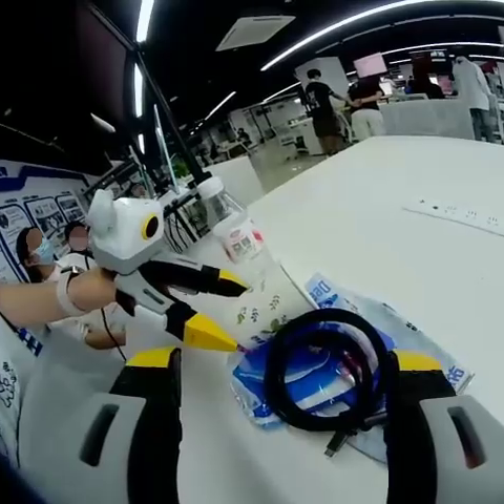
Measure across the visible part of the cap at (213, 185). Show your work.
True span ≈ 3.3 cm
Edges: (198, 193), (222, 181)
Span in the image = √((222 − 198)² + (193 − 181)²) = 27 px
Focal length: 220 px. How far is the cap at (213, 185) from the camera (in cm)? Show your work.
Distance from the camera = focal length × true span / span in the image = 220 × 3.3 / 27 = 26.9 cm
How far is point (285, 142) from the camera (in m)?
4.289
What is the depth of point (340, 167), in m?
0.651
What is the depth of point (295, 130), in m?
3.913
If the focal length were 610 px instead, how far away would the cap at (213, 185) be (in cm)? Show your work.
Distance from the camera = focal length × true span / span in the image = 610 × 3.3 / 27 = 74.6 cm
